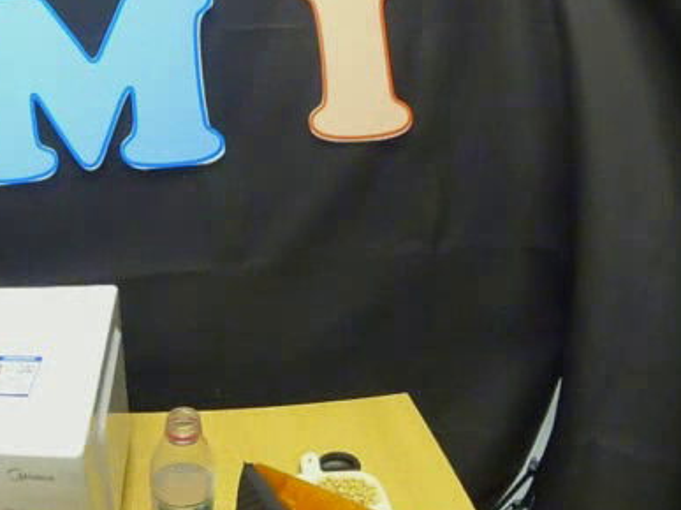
Query: Is the surface at 558,296 or the surface at 463,55 the nearer one?
A. the surface at 558,296
B. the surface at 463,55
Result: B.
Query: Looking at this photo, what's the depth of the surface at 569,169?
A. 493 millimetres
B. 935 millimetres
Result: B.
Query: What is the true 3D distance from the surface at 301,67 to the surface at 569,169?
A. 2136 millimetres
B. 508 millimetres
C. 1042 millimetres
D. 248 millimetres
Result: B.
Query: Depth to the surface at 104,182, please.
A. 716 millimetres
B. 1260 millimetres
Result: A.
Query: How far away does the surface at 463,0 sit from the point where this was shot?
A. 1425 millimetres
B. 2457 millimetres
C. 479 millimetres
D. 826 millimetres
Result: D.
Query: How far into the scene is the surface at 516,14, counting from the camera?
A. 835 millimetres
B. 1559 millimetres
Result: A.
Query: How far does the camera sit from the surface at 301,67?
A. 772 millimetres
B. 203 millimetres
C. 396 millimetres
Result: A.
